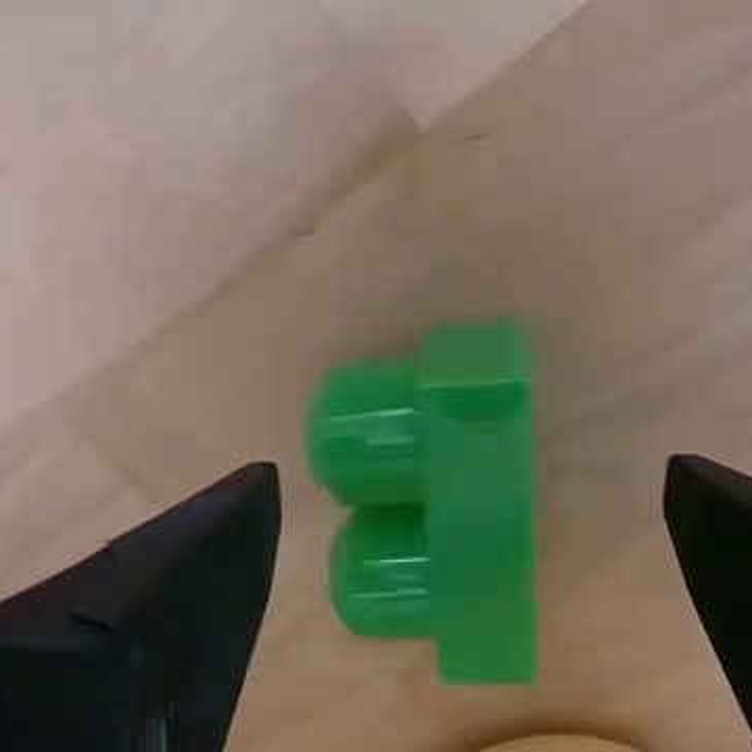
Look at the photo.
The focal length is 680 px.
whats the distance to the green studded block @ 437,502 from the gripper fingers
roughly 5 millimeters
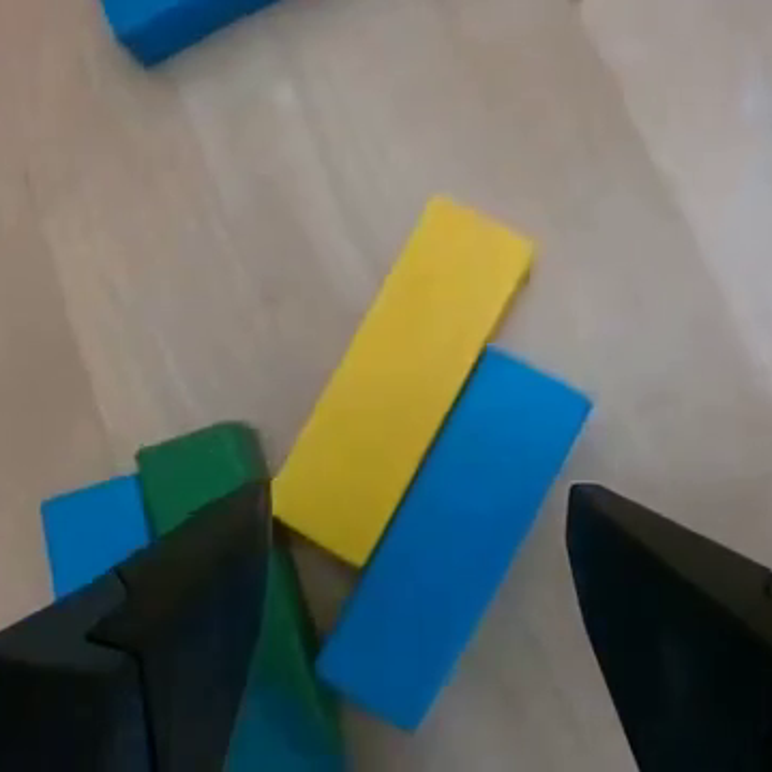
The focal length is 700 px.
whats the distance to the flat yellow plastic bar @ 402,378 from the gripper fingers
roughly 37 millimeters
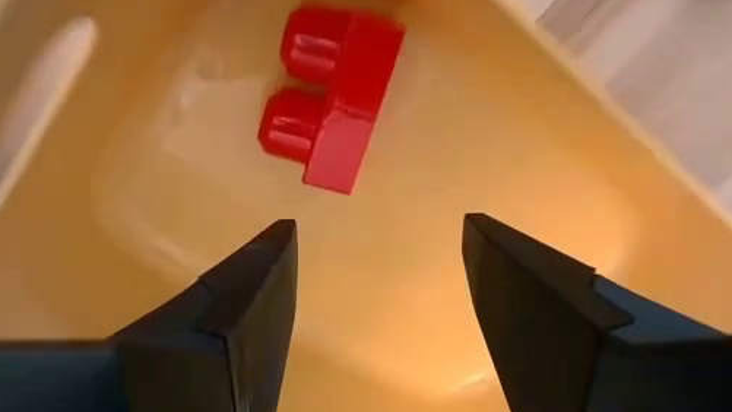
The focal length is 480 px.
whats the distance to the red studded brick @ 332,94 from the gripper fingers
roughly 64 millimeters
